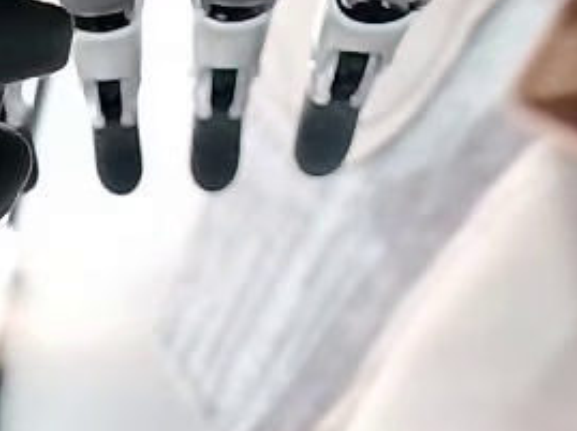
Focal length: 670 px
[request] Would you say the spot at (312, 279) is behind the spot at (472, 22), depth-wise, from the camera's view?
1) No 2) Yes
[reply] 2
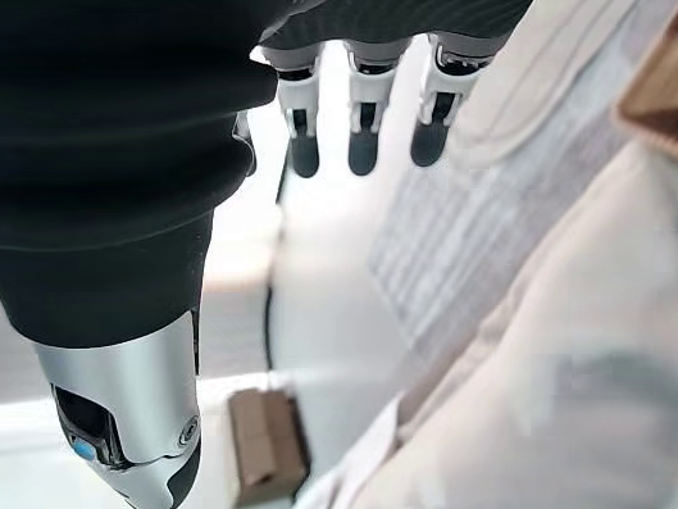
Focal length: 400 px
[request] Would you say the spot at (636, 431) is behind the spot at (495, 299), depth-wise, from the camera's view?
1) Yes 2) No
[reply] 2
